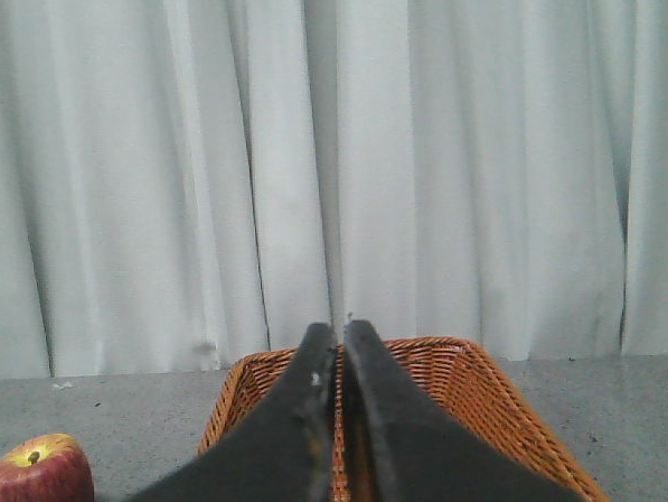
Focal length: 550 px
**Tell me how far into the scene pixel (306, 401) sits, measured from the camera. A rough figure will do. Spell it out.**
Seventy-nine millimetres.

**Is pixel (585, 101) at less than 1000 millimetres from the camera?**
Yes.

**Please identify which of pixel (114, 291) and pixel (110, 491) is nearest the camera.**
Pixel (110, 491).

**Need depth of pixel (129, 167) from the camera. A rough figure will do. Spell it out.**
Six hundred sixty-three millimetres.

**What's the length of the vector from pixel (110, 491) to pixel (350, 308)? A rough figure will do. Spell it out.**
Three hundred twenty-four millimetres.

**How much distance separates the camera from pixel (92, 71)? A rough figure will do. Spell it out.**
Six hundred forty-one millimetres.

